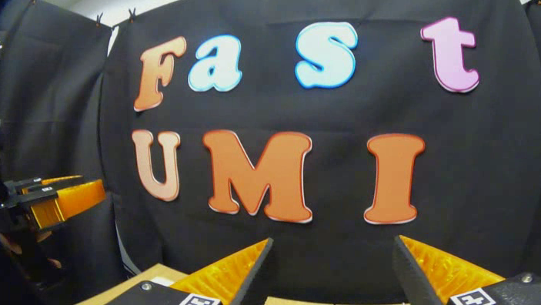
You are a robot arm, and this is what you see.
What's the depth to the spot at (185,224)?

The spot at (185,224) has a depth from the camera of 74.4 centimetres.

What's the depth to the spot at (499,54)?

The spot at (499,54) has a depth from the camera of 38.4 centimetres.

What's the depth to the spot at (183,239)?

The spot at (183,239) has a depth from the camera of 76.4 centimetres.

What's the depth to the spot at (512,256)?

The spot at (512,256) has a depth from the camera of 42.4 centimetres.

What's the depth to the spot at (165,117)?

The spot at (165,117) has a depth from the camera of 70.6 centimetres.

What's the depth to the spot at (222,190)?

The spot at (222,190) has a depth from the camera of 66.7 centimetres.

